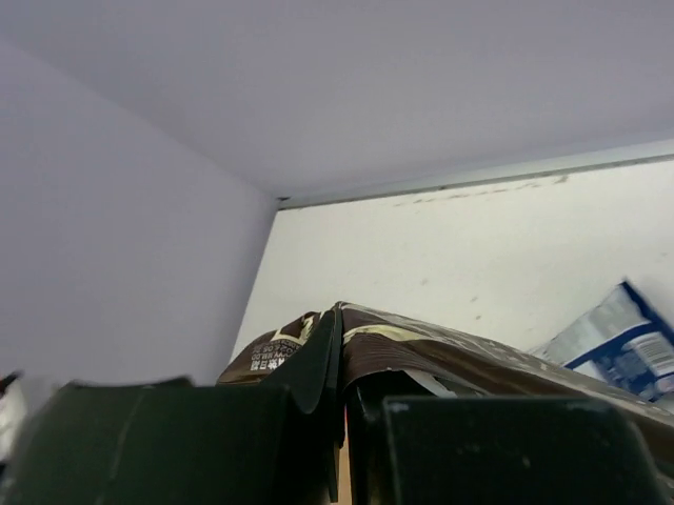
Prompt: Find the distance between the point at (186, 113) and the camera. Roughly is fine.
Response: 30 inches

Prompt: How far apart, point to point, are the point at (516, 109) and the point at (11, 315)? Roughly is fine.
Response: 33 inches

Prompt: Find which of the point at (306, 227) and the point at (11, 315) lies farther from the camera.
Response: the point at (306, 227)

